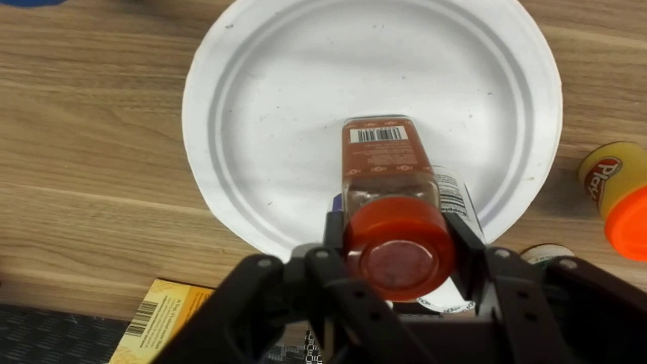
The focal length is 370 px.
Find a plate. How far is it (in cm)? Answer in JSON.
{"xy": [288, 151], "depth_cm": 24.7}
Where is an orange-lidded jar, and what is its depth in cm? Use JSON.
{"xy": [620, 197], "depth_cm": 19.2}
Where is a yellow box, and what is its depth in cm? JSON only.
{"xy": [156, 323], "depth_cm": 30.6}
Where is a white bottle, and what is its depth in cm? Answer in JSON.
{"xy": [451, 189], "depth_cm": 20.9}
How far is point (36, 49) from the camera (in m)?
0.223
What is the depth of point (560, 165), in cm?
23.5
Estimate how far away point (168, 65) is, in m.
0.222
